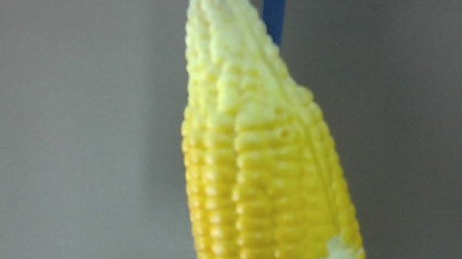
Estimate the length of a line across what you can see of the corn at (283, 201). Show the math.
Actual size ≈ 3.8 cm
Edge pixels: (191, 222), (346, 188)
Size in the image = √((346 - 191)² + (222 - 188)²) = 159 px
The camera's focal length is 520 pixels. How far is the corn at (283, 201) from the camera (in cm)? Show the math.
Distance from the camera = focal length × actual size / size in the image = 520 × 3.8 / 159 = 12.4 cm
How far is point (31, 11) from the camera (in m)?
0.236
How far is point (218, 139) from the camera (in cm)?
11.8
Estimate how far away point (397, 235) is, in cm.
25.4
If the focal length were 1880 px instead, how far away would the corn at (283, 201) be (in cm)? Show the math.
Distance from the camera = focal length × actual size / size in the image = 1880 × 3.8 / 159 = 44.9 cm
